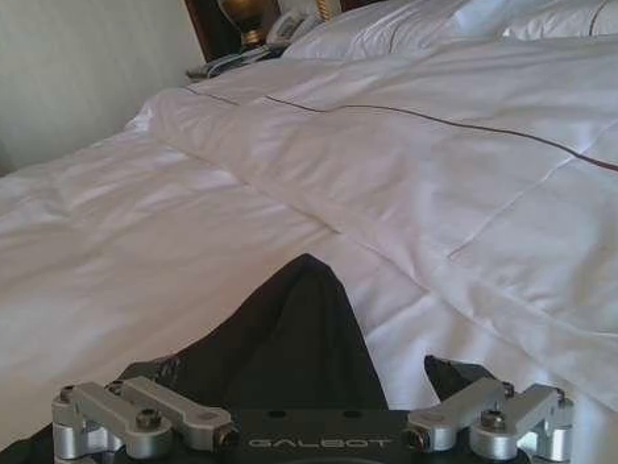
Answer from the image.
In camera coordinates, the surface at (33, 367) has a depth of 0.520 meters.
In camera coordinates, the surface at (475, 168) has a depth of 0.527 meters.
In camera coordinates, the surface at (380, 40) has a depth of 1.434 meters.
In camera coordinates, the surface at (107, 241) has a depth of 0.749 meters.
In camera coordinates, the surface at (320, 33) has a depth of 1.678 meters.
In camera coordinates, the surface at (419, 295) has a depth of 0.446 meters.
